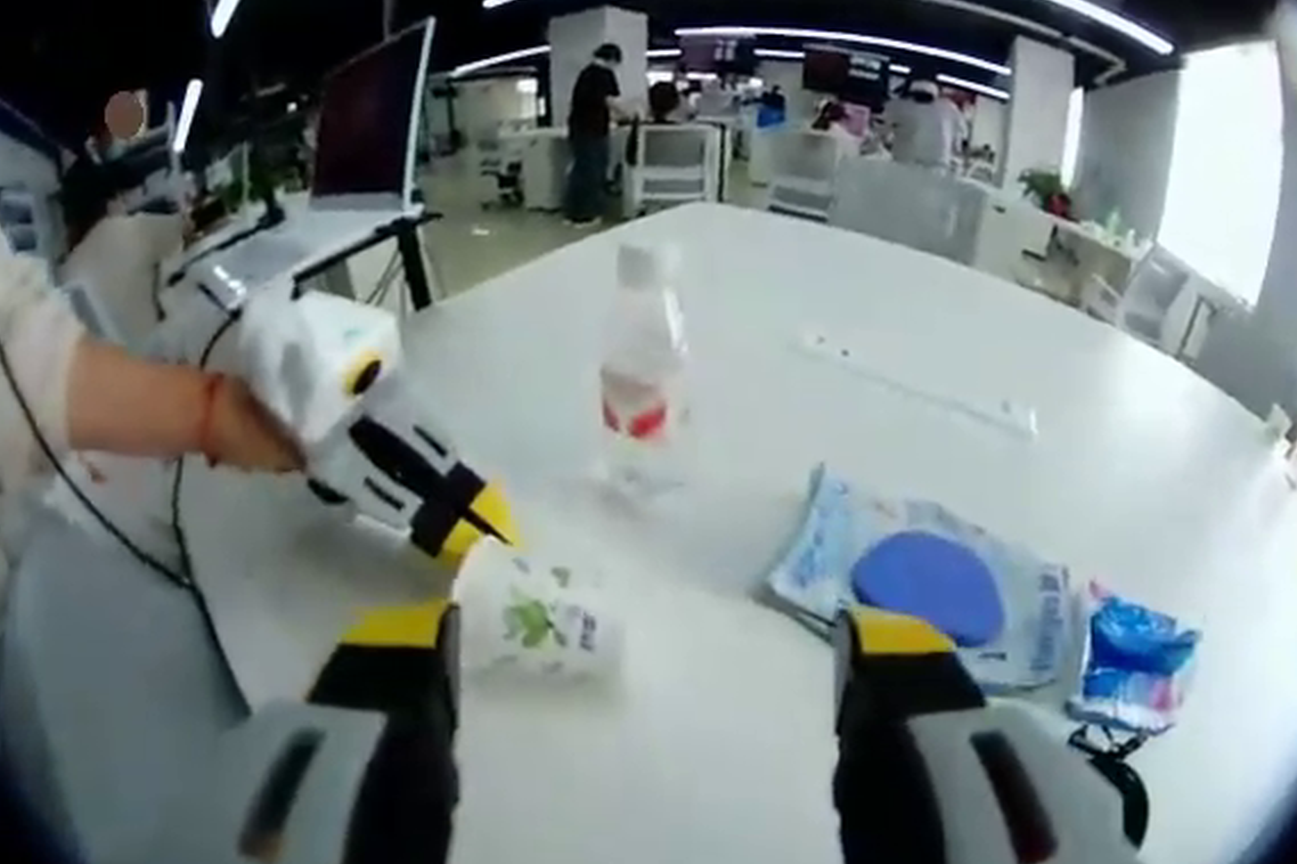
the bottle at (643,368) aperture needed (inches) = 1.9
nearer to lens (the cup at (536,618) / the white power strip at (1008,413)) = cup
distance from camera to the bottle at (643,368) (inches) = 10.2
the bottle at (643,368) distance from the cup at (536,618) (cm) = 14.1
